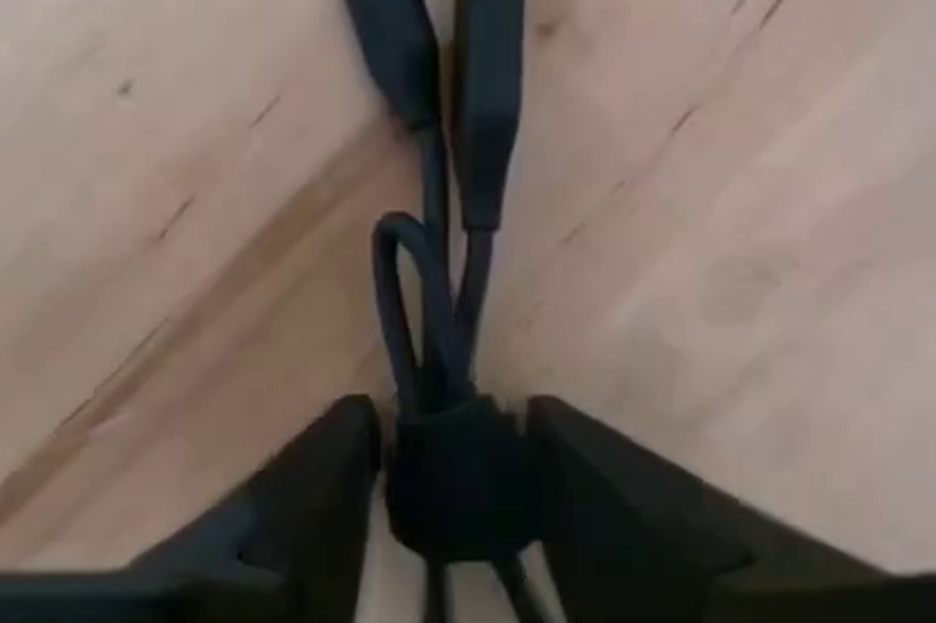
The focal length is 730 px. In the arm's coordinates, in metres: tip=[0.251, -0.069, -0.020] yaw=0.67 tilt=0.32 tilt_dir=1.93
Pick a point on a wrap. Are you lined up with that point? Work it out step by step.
Wrap: at (453, 485)
Spot straight below the gripper: (453, 433)
Error right in the picture ≈ -0.003 m
Error up in the picture ≈ -0.003 m
Picture right, in the arm's axes = (cos(yaw), sin(yaw)) = (cos(0.67), sin(0.67)) = (0.784, 0.621)
Picture up, in the arm's axes = (-sin(yaw), cos(yaw)) = (-0.621, 0.784)
Move = error right × picture right + error up × picture up = -0.003 × (0.784, 0.621) + (-0.003) × (-0.621, 0.784) = (0.000, -0.004) m
Goal = tip + move = (0.251, -0.069) + (0.000, -0.004) = (0.251, -0.073) m
Distance to move = √(0.000² + (-0.004)²) = 0.004 m
Lined up (within 0.02 m)? 0.004 < 0.02, so yes
